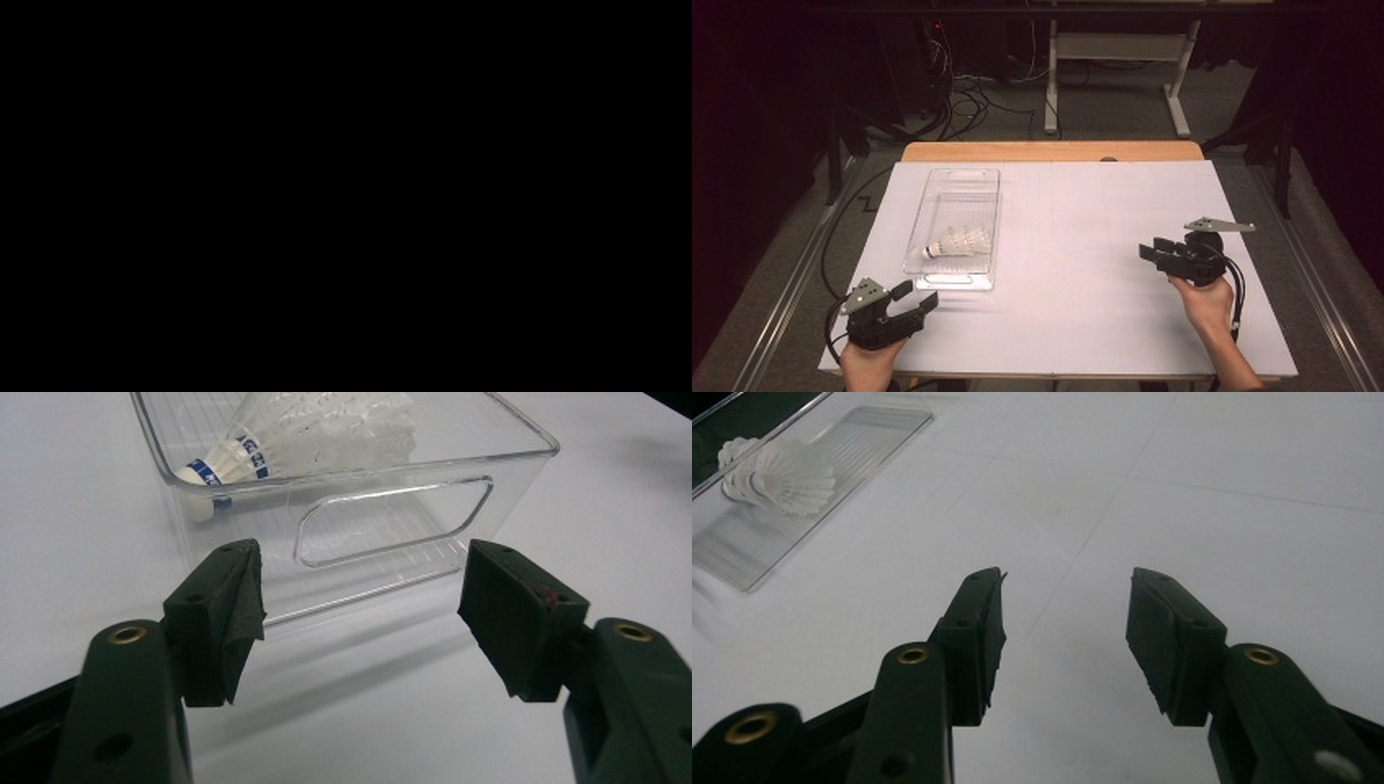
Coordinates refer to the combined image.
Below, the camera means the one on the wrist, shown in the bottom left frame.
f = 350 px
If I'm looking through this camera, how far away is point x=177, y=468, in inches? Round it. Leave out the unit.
8
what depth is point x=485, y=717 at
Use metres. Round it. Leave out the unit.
0.15
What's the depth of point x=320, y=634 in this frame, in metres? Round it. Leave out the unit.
0.16
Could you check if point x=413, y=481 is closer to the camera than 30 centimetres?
yep
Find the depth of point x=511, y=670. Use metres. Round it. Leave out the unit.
0.09
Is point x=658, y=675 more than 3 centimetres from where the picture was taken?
yep
